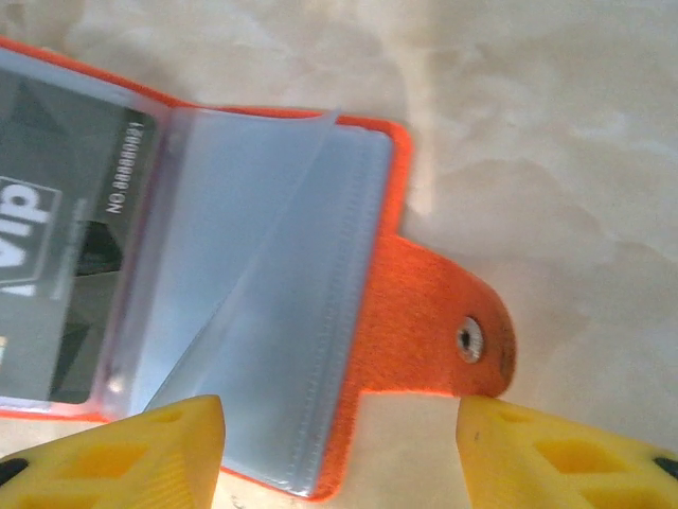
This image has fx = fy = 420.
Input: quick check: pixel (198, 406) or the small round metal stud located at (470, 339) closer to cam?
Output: Pixel (198, 406).
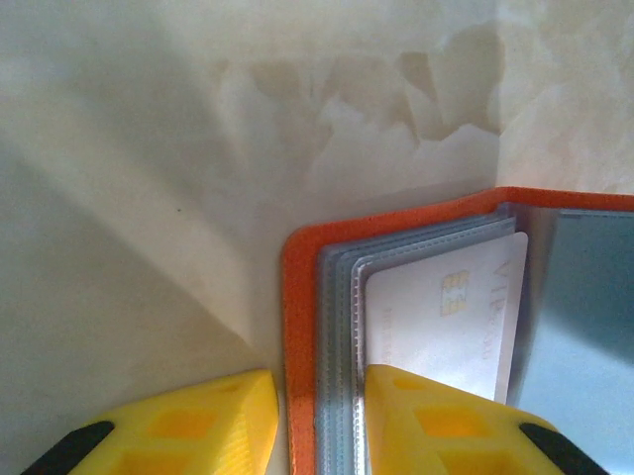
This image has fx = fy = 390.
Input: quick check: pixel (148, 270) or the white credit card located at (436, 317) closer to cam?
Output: Pixel (148, 270).
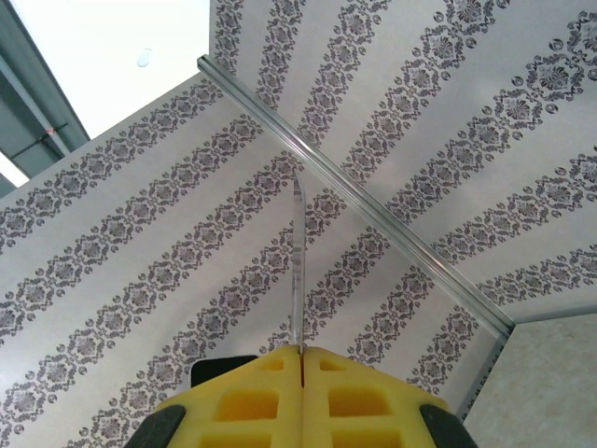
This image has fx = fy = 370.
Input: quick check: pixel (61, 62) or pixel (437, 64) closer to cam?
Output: Pixel (437, 64).
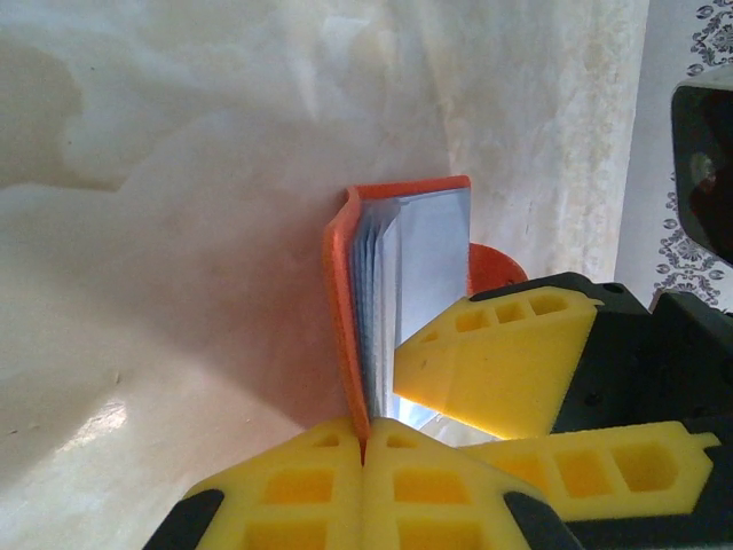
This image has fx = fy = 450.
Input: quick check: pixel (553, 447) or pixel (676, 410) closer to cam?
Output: Pixel (553, 447).
